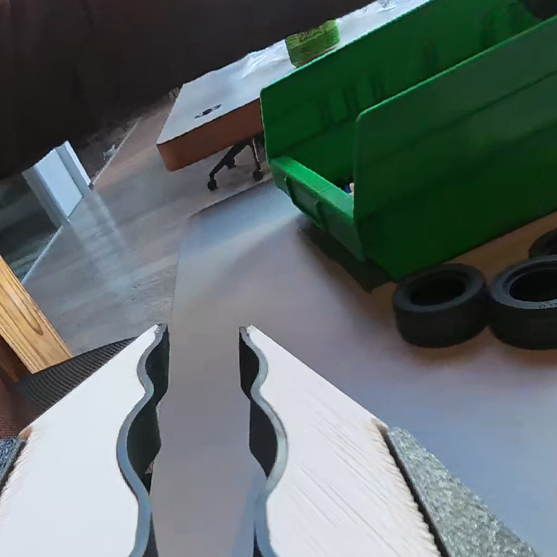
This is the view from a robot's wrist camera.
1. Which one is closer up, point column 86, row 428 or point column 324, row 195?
Should be point column 86, row 428.
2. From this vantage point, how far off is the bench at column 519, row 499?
About 18 cm.
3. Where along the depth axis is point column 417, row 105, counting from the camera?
27 cm, roughly.
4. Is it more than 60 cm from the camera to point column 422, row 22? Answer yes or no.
no
